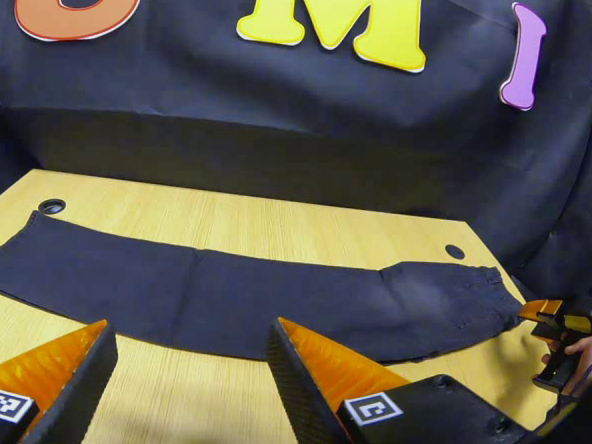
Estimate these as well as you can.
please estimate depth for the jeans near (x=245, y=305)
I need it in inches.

Approximately 15.5 in.

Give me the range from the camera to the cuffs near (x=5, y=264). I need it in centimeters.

Approximately 30.0 cm.

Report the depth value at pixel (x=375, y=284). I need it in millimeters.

Approximately 488 mm.

